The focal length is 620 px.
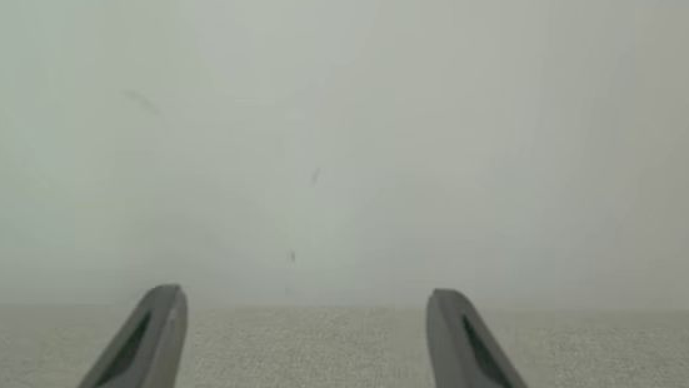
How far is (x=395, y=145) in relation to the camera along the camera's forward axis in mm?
584

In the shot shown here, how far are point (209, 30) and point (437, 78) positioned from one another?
20.9 centimetres

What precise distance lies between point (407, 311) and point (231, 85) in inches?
11.81

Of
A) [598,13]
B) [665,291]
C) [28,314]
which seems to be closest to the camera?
[28,314]

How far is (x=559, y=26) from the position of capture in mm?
527

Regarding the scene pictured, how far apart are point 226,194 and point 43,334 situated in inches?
10.98

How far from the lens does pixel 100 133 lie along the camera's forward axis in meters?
0.61

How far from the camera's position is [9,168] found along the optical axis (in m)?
0.63

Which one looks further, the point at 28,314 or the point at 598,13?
the point at 598,13

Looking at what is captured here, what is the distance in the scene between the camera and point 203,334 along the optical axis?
0.36 meters

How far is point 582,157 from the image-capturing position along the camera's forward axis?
1.876 ft

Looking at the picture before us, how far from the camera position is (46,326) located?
376 millimetres

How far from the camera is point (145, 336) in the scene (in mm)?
91

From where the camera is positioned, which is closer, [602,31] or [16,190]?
[602,31]

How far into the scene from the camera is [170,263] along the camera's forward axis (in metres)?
0.67

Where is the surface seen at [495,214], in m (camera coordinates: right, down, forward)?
(0.145, 0.021, 0.604)

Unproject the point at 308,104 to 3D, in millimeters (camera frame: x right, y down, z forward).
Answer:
(-35, -83, 574)

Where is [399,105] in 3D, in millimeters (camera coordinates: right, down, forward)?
(49, -80, 568)

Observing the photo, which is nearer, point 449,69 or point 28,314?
point 28,314

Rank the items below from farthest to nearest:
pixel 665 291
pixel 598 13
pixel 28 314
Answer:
pixel 665 291, pixel 598 13, pixel 28 314

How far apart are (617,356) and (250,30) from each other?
39.6cm

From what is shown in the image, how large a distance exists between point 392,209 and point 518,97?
0.517ft

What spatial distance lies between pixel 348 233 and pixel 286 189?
0.08 m
